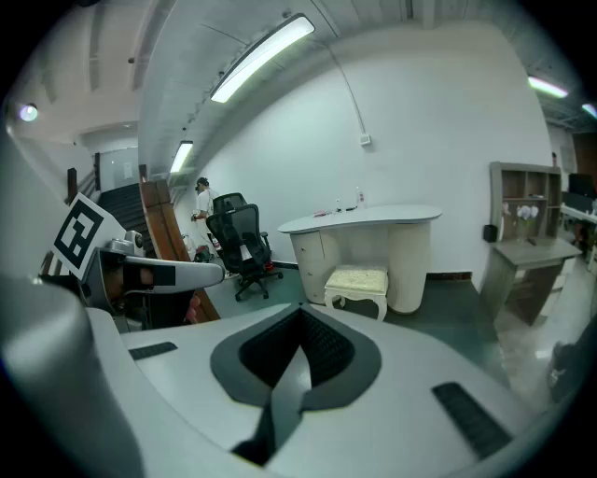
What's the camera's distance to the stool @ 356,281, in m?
0.773
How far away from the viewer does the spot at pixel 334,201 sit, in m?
1.307
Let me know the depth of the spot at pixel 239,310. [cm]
138.2
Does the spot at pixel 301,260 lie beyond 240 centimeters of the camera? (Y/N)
N
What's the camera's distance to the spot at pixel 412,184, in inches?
35.1
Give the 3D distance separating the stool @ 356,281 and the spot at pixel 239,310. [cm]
129.2
